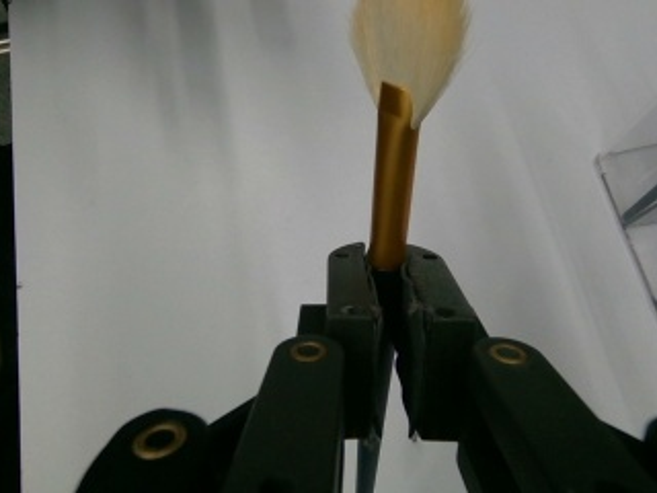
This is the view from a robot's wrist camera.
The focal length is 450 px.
<question>I want to know how far pixel (331, 167) is from the camera. (in centimeters) Answer in JSON.</question>
<answer>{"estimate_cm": 25.1}</answer>
<question>How far does the camera sit from pixel (333, 175) (centimeters)? Answer in JSON.</question>
<answer>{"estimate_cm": 24.9}</answer>
<question>What distance is pixel (551, 208) from the camera at (centimeters)? Answer in JSON.</question>
<answer>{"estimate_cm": 23.4}</answer>
<question>From the camera, how far is pixel (290, 278) (centimeters)? Answer in JSON.</question>
<answer>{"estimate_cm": 23.3}</answer>
<question>Please determine how far apart the makeup brush seen at (397, 155) and pixel (411, 381) are. (in centimeters) Answer in JSON.</question>
<answer>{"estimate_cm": 4.3}</answer>
<question>What distance is there between pixel (551, 208) and pixel (105, 342) (centimeters)? Answer in JSON.</question>
<answer>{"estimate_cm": 24.2}</answer>
